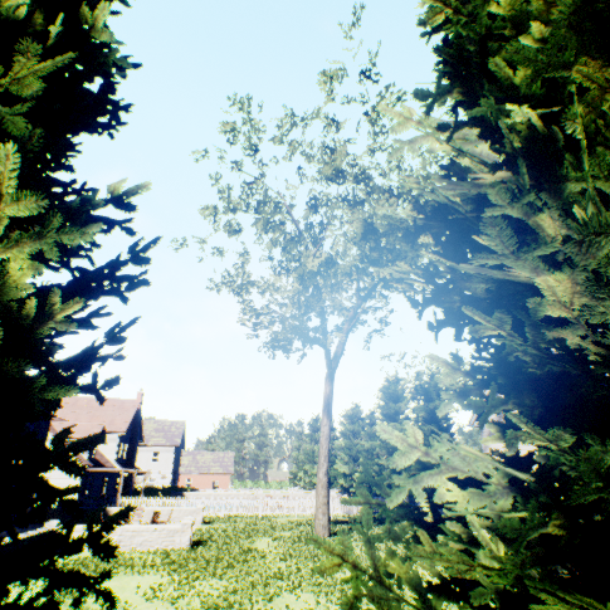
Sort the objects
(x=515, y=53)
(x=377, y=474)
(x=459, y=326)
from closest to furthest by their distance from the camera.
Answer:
(x=515, y=53) → (x=459, y=326) → (x=377, y=474)

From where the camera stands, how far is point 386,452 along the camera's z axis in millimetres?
40331

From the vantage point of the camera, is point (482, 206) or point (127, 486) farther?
point (127, 486)

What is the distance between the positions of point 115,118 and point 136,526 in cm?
1652

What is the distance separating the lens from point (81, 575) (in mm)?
2333

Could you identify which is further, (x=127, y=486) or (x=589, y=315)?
(x=127, y=486)

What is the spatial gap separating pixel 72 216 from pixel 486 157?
145 inches

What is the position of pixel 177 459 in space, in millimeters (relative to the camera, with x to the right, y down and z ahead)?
(-20221, 24902, 63309)

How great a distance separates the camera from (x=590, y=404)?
2.50m

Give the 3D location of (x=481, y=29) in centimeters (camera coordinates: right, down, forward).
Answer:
(135, -208, 318)

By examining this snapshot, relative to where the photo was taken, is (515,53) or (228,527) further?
(228,527)

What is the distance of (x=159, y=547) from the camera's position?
15441 millimetres

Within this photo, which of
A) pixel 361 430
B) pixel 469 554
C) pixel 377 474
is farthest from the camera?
pixel 361 430

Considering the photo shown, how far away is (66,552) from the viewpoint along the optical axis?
2.32m

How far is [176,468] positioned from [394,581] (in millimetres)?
58802

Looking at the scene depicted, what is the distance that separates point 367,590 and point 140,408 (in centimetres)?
5064

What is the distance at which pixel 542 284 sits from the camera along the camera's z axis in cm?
217

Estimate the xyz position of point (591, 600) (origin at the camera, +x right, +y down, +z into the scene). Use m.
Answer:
(1.56, 1.61, 2.06)

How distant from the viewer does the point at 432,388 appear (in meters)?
36.2

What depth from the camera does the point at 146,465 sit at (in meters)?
57.6

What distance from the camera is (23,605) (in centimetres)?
210

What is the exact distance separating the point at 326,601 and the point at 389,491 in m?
9.02

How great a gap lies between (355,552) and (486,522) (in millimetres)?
14233
